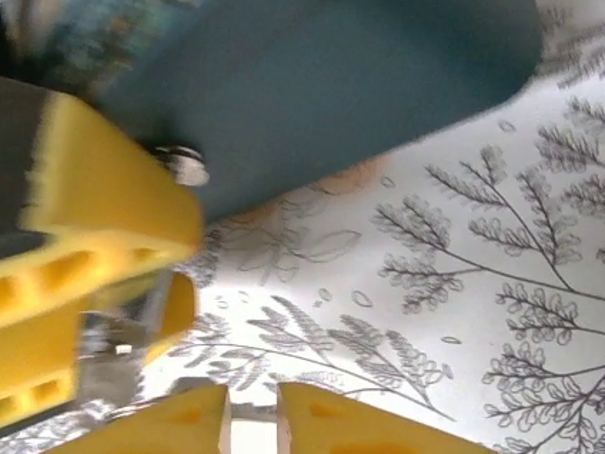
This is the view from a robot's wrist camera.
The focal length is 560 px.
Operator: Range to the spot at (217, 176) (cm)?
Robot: 15.8
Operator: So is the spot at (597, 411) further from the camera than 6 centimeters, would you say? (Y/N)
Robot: Y
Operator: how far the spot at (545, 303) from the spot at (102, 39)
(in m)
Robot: 0.121
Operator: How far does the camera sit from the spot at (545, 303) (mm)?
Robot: 143
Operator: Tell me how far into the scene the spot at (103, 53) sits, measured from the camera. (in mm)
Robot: 110
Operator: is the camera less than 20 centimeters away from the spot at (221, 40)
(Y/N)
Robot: Y
